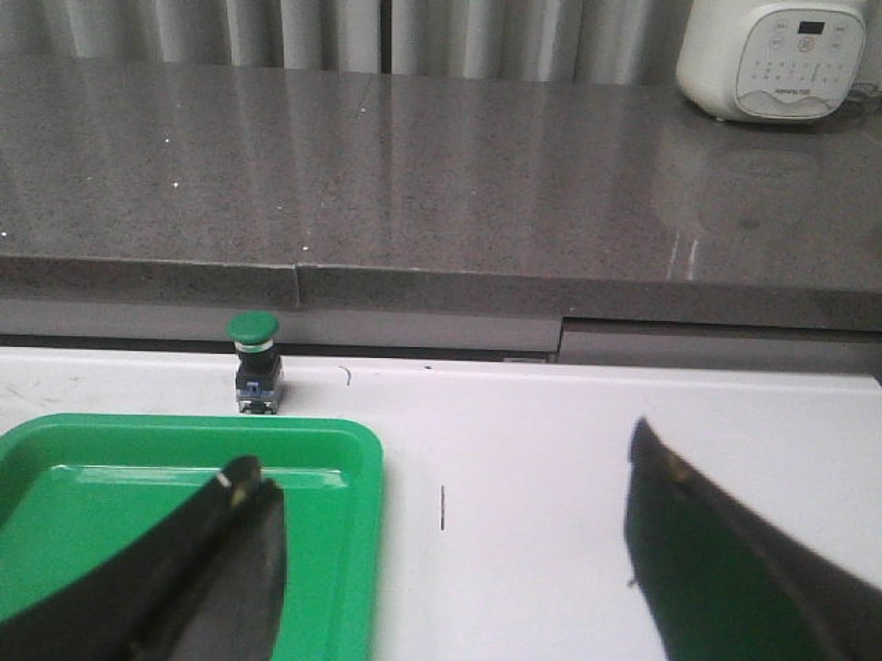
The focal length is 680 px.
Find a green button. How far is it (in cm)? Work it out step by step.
Location: (252, 327)
Endpoints: (226, 328), (277, 328)
Span in pixels = 277 - 226 = 51 px
Actual span ≈ 3.7 cm
Distance from the camera = focal length · actual span / span in pixels = 680 · 3.7 / 51 = 49.3 cm
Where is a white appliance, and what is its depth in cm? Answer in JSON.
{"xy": [761, 61], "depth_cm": 84.9}
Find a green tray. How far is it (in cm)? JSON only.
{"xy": [87, 481], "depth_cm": 47.1}
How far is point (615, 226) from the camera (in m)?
0.638
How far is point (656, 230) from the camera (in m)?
0.637
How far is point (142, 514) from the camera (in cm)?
45.0
